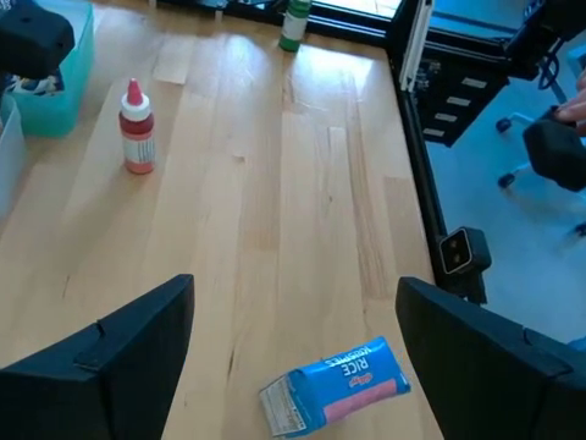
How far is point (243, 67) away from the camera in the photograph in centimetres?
59.6

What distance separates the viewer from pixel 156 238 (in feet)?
1.341

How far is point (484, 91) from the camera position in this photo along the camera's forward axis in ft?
2.571

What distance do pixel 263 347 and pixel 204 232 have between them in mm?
138

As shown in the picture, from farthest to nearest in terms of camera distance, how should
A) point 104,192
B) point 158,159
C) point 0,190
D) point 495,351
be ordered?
point 158,159, point 104,192, point 0,190, point 495,351

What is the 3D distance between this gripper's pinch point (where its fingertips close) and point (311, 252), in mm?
344

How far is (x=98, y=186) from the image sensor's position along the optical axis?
42.3cm

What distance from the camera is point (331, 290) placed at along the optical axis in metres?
0.433

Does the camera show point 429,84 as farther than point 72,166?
Yes

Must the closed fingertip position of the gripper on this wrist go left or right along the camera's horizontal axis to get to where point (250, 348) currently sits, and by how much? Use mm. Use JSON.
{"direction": "left", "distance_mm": 41}

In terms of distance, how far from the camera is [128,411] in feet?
0.213

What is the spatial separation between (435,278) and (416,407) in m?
0.153

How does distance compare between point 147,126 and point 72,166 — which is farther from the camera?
point 72,166

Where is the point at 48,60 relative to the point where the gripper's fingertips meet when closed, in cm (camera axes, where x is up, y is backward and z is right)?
(13.6, -16.0, -17.7)

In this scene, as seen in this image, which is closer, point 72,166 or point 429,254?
point 72,166

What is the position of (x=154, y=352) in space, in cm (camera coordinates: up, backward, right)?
(-2.6, -7.5, -2.7)

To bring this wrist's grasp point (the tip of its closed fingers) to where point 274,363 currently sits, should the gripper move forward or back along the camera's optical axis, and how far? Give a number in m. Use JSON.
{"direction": "forward", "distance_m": 0.264}

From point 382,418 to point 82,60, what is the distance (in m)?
0.525

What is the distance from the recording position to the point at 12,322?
328 millimetres

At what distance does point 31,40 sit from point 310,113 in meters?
0.381

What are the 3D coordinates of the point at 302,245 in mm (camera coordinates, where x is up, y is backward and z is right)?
(-29, -454, 9)

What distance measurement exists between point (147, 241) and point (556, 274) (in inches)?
69.47

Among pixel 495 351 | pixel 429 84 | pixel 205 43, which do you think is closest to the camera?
pixel 495 351

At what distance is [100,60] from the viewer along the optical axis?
527 millimetres

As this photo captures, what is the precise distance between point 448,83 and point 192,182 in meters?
0.556

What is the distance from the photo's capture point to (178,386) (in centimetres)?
33.9

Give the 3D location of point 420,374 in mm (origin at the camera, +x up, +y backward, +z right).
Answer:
(-37, -96, 30)
